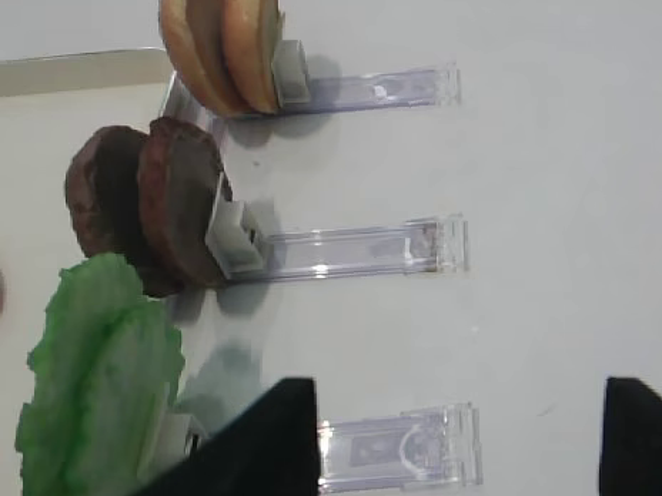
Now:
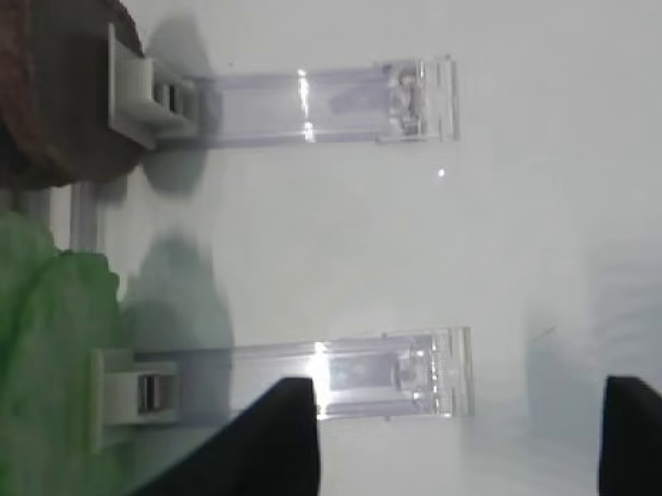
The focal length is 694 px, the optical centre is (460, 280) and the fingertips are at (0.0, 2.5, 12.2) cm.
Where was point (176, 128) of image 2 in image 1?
[249, 263]
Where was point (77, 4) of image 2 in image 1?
[200, 160]
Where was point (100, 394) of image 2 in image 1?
[158, 428]
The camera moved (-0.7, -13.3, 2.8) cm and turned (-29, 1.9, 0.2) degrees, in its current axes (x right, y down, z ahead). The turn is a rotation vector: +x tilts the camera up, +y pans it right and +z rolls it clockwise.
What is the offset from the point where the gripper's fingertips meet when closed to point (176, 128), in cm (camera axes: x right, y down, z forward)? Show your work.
Same point in image 1: (249, 263)
Lens distortion: small
Without the rotation = (249, 263) rotated by (29, -1.9, -0.2) degrees = (186, -129)
Parallax in y = -129 - 128 = -257 px
Pixels from centre = -129 - 280 = -409 px
Depth = (focal length * move down - pixels from centre * move ahead) / parallax = (694 * (-13.3) - (-409) * 2.8) / (-257) = (-9230.2 - (-1145.2)) / (-257) = -8085 / (-257) = 31.5 cm
Right of the camera: about -12.7 cm
Down from the camera: about -6.8 cm
Offset = (right, down, depth) - fingertips = (-12.7, -6.8, 31.5) - (0.0, 2.5, 12.2) = (-12.7, -9.3, 19.3) cm
Between the fingers? no
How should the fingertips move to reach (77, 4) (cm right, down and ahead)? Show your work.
Same point in image 1: (200, 160)
Lens distortion: small
Without the rotation = (200, 160) rotated by (29, -1.9, -0.2) degrees = (98, -283)
Parallax in y = -283 - 4 = -287 px
Pixels from centre = -283 - 280 = -563 px
Depth = (focal length * move down - pixels from centre * move ahead) / parallax = (694 * (-13.3) - (-563) * 2.8) / (-287) = (-9230.2 - (-1576.4)) / (-287) = -7653.8 / (-287) = 26.7 cm
Right of the camera: about -14.6 cm
Down from the camera: about -10.5 cm
Offset = (right, down, depth) - fingertips = (-14.6, -10.5, 26.7) - (0.0, 2.5, 12.2) = (-14.6, -13.0, 14.5) cm
Between the fingers? no
